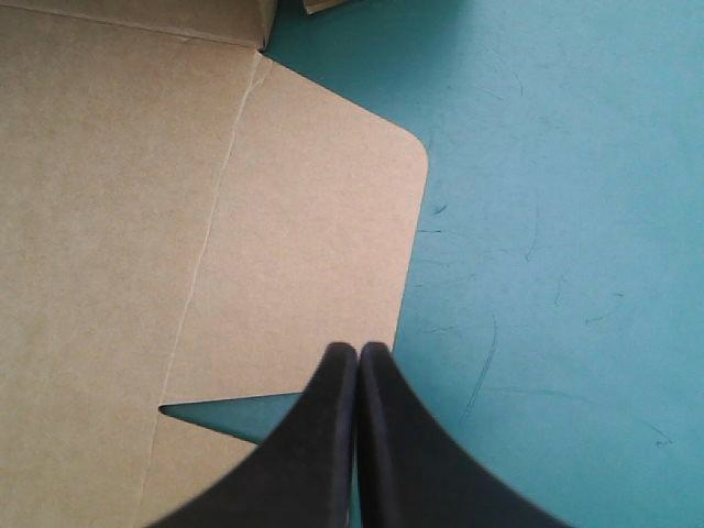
depth of point x=389, y=251
[1] 6 inches
[2] 10 inches
[3] 4 inches
=> 2
depth of point x=597, y=487
[1] 4 inches
[2] 9 inches
=> 2
depth of point x=519, y=147
[1] 10 inches
[2] 3 inches
[3] 6 inches
[4] 2 inches
=> 1
depth of point x=255, y=242
[1] 10 inches
[2] 20 inches
[3] 5 inches
=> 1
depth of point x=204, y=65
[1] 5 inches
[2] 11 inches
=> 2
depth of point x=702, y=167
[1] 10 inches
[2] 5 inches
[3] 21 inches
=> 1
Determine whether point x=393, y=229 is located at a distance greater than 4.1 inches from the camera.
[1] Yes
[2] No
=> 1
Roughly how far is point x=597, y=487 from point x=255, y=242 in the actual scene?
[1] 4 inches
[2] 7 inches
=> 2
